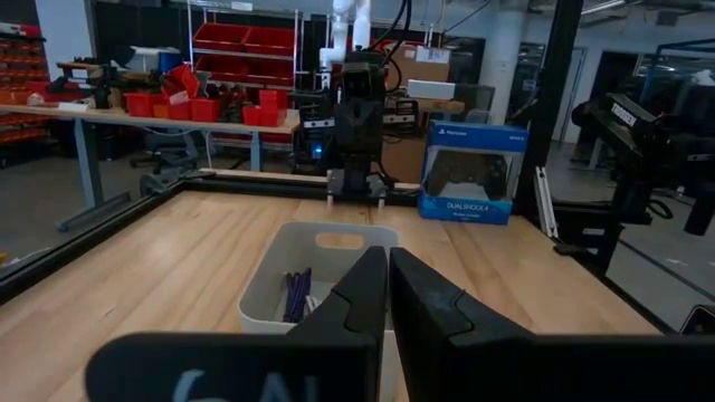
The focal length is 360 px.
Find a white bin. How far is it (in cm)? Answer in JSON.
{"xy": [296, 252], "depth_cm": 44.4}
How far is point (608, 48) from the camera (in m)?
4.657
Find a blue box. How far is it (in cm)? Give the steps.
Position in the image: (475, 151)
Edges: (468, 220), (477, 124)
Span in pixels = √((477 - 468)² + (220 - 124)²) = 96 px
True span ≈ 18.7 cm
Depth = focal length · true span / span in pixels = 360 · 18.7 / 96 = 70.1 cm
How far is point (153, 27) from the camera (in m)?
4.557
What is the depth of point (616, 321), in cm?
44.1
